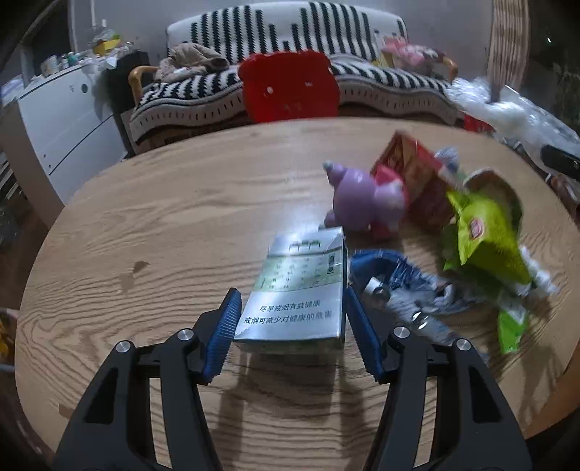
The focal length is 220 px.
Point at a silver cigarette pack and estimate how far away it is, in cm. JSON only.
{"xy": [301, 290], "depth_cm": 12.5}
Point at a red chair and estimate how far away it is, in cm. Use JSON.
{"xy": [288, 85], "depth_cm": 58.3}
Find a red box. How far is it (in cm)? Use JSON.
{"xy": [417, 174], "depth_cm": 17.5}
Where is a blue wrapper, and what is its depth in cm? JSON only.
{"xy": [392, 275], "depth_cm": 13.6}
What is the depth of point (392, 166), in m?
0.189
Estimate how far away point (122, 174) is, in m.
0.309
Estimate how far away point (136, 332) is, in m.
0.139
